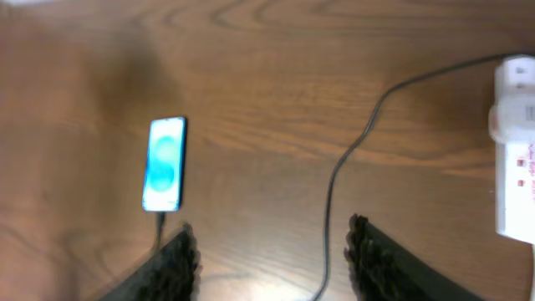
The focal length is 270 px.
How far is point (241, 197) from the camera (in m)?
0.414
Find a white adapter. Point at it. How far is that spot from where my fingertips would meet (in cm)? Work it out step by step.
Where the fingertips would meet: at (264, 248), depth ~ 9.5 cm
White adapter: at (512, 116), depth ~ 27.5 cm
Ahead = object depth - fingertip depth = 27.5 - 9.5 = 18.0 cm
Right of the fingertips ~ 25.3 cm
Down from the fingertips ~ -6.8 cm
Distance = sqrt(ahead**2 + right**2 + down**2) = sqrt(18.0**2 + 25.3**2 + (-6.8)**2) = 31.8 cm
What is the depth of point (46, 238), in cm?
53.1
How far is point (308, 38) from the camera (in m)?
0.435
